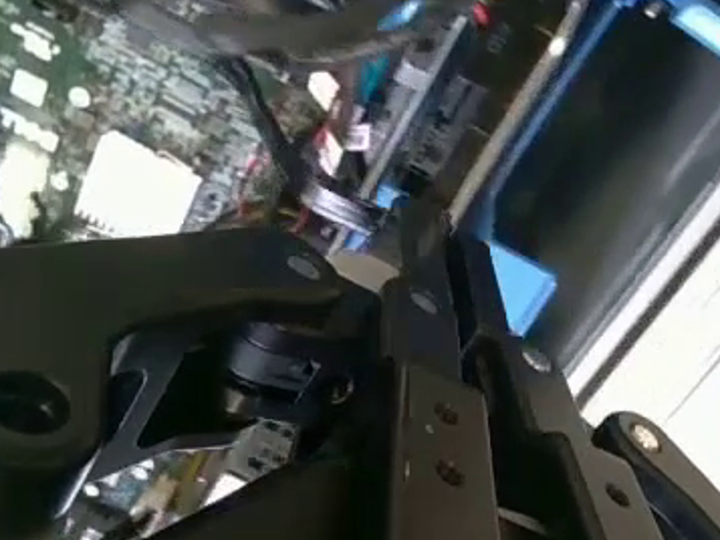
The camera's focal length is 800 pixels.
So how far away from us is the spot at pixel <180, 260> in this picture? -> 103 millimeters
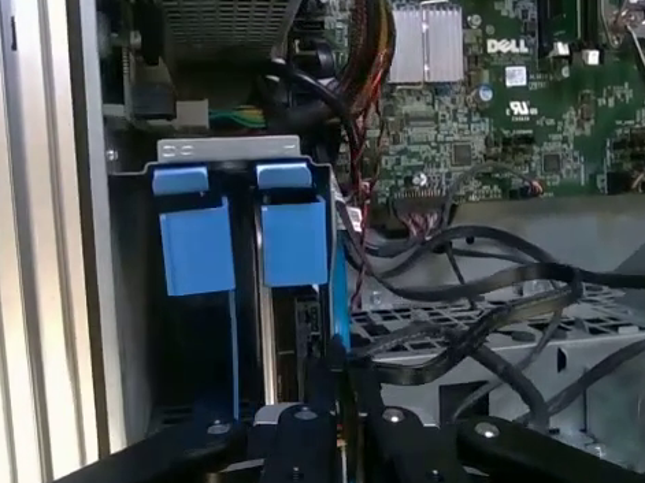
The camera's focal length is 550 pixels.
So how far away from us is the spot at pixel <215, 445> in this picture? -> 100 millimeters
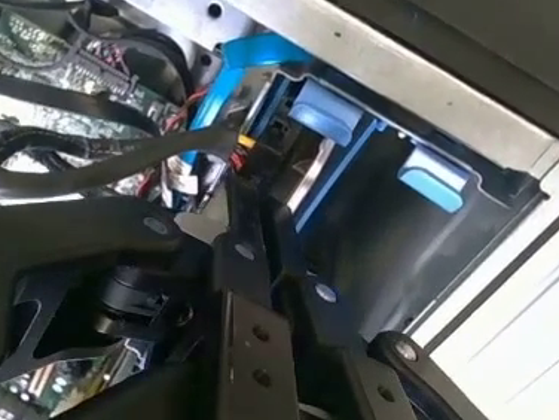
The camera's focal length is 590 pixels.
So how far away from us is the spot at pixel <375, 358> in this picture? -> 120 millimeters
